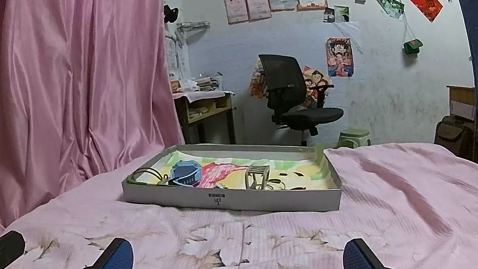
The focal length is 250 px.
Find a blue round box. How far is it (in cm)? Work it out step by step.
Pixel: (185, 173)
Opposite edges: (170, 171), (202, 174)
Apparent size = √((202 - 170)² + (174 - 171)²) = 32 px
Real size ≈ 5.7 cm
Depth = focal length · real size / apparent size = 250 · 5.7 / 32 = 44.5 cm
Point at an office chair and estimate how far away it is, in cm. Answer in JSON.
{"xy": [291, 98], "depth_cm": 184.3}
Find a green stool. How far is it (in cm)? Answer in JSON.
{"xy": [354, 137], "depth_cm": 187.6}
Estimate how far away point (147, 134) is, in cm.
112.5
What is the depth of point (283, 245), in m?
0.250
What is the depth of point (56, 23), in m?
0.559
